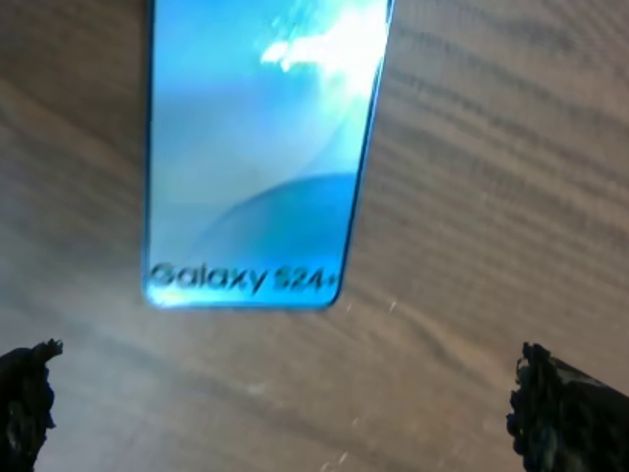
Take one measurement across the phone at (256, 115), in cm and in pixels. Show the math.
Real size ≈ 7.6 cm
Edges: (146, 113), (374, 118)
Size in pixels = √((374 − 146)² + (118 − 113)²) = 228 px
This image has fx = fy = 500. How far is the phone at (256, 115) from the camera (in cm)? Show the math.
Distance from the camera = focal length × real size / size in pixels = 500 × 7.6 / 228 = 16.7 cm
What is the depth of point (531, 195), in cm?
20.2
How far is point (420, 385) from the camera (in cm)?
23.1
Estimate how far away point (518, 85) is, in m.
0.184
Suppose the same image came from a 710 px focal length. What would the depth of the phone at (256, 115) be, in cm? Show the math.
Distance from the camera = focal length × real size / size in pixels = 710 × 7.6 / 228 = 23.7 cm
